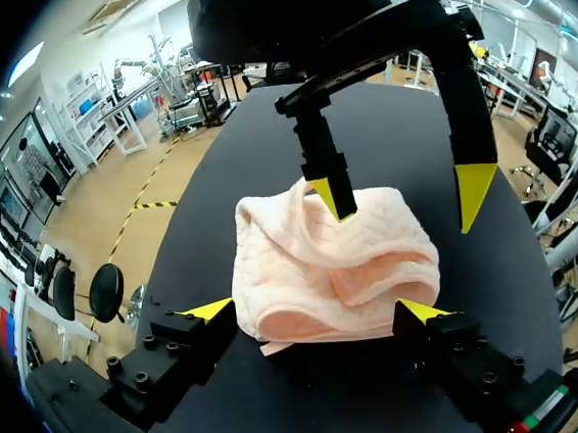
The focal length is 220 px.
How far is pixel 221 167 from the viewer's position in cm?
40.2

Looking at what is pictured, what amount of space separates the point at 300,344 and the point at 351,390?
7.6 centimetres

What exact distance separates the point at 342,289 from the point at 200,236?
0.752 ft

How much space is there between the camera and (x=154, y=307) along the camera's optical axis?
0.797 feet

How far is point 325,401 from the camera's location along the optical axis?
0.158m

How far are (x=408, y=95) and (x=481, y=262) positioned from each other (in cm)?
57.2

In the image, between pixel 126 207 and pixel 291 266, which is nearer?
pixel 291 266

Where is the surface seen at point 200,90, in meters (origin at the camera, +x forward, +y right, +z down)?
(1.959, -1.012, -1.383)

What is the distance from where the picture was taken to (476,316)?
169 millimetres

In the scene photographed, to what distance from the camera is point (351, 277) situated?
0.162m

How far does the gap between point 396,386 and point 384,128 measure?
0.469 metres

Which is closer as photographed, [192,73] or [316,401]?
[316,401]

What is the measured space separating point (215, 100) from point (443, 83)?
8.281 ft

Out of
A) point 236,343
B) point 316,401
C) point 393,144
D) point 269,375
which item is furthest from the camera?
point 393,144

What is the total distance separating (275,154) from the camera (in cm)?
39.7

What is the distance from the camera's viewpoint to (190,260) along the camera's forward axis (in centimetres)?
28.2

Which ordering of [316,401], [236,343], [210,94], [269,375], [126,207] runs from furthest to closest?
[210,94], [126,207], [236,343], [269,375], [316,401]

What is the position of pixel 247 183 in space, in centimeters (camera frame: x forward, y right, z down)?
(36.0, -7.1, -5.6)

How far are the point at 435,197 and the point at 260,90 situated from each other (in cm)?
64.3

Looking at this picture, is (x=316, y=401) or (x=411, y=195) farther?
(x=411, y=195)

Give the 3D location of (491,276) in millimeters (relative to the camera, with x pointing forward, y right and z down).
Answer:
(192, 277, 83)

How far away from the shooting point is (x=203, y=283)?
258mm

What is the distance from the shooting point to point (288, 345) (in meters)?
0.186
